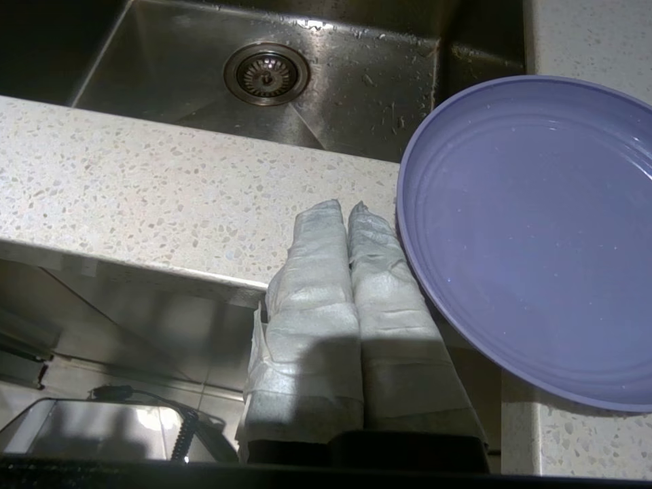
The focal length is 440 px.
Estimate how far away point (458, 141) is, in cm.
26.8
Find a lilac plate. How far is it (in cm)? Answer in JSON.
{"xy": [566, 194], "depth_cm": 26.1}
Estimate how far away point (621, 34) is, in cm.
34.0
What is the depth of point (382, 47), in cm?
61.7
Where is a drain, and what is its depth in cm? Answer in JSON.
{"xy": [267, 68], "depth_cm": 60.1}
